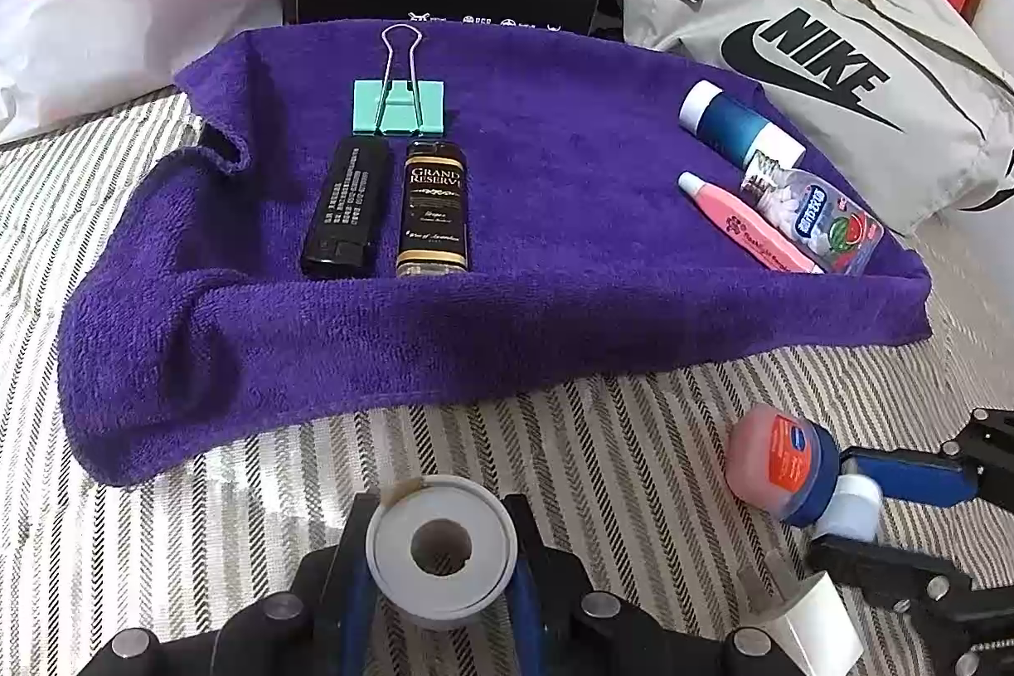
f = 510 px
the white tape roll at <439, 547> width estimate ... 29 mm.
lens-to-purple towel distance ... 109 mm.
